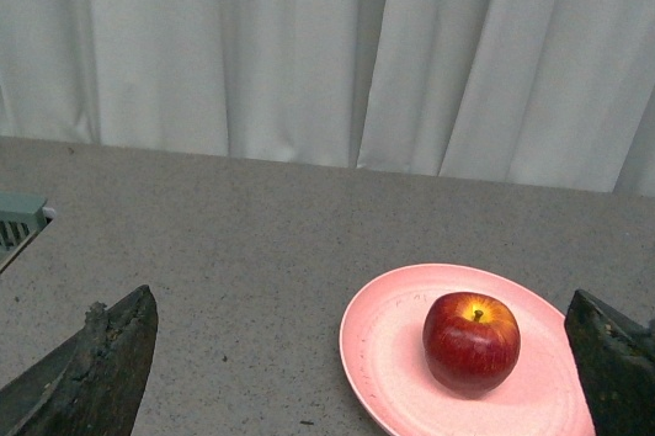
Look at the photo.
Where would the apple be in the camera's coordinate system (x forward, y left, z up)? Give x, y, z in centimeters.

(38.7, -12.4, -9.2)

